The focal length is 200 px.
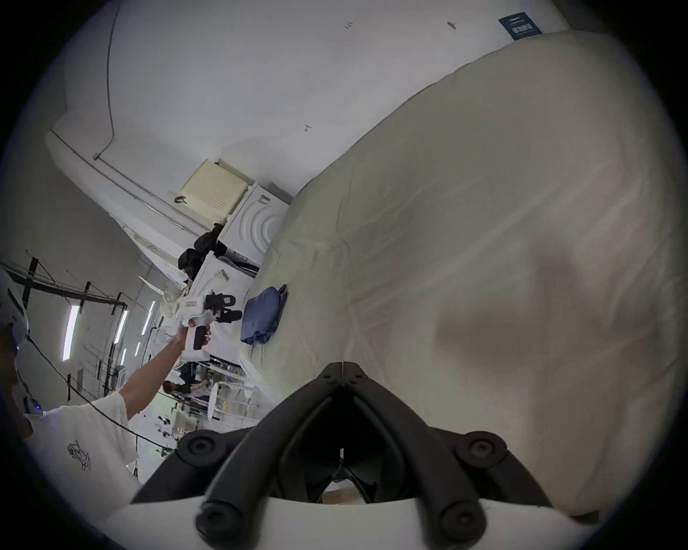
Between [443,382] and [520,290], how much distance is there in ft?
0.341

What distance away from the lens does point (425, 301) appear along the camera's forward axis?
0.206m

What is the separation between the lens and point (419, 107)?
50.6 cm

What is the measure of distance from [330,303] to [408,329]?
0.175 meters

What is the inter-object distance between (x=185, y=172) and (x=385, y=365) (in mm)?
2475

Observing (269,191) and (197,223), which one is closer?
(269,191)

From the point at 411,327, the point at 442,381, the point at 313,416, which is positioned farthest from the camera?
the point at 411,327

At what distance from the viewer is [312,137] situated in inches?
41.68

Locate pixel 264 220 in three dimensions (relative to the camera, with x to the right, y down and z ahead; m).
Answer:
(-0.571, -0.400, 1.366)

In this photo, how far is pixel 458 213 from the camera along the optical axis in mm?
218

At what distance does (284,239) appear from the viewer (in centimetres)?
94.9

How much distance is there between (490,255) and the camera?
16.6 centimetres

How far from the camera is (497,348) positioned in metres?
0.127

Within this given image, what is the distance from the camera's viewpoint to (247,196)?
131.6cm

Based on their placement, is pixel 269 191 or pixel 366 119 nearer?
pixel 366 119

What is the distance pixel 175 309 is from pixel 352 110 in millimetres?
1639

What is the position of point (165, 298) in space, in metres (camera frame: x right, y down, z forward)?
(-1.209, 0.158, 1.024)

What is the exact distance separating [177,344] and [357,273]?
1.916ft

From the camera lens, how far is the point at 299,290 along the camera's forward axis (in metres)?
0.488

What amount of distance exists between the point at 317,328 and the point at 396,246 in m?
0.193

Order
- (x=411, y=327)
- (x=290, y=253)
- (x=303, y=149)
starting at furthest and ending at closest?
(x=303, y=149) > (x=290, y=253) > (x=411, y=327)

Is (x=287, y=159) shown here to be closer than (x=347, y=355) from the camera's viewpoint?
No

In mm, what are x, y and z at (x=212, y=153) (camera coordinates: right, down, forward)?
(-1117, -1032, 1287)
